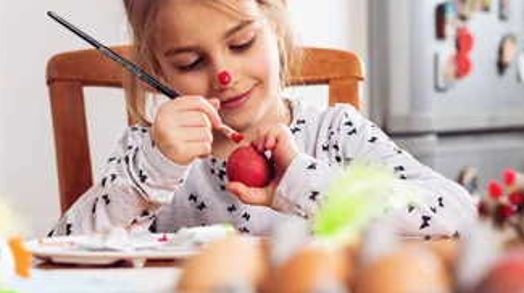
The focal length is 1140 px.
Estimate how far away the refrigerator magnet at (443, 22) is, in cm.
277.5
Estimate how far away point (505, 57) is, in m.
2.984
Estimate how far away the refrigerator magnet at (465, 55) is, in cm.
285.2
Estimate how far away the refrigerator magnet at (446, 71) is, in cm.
279.3
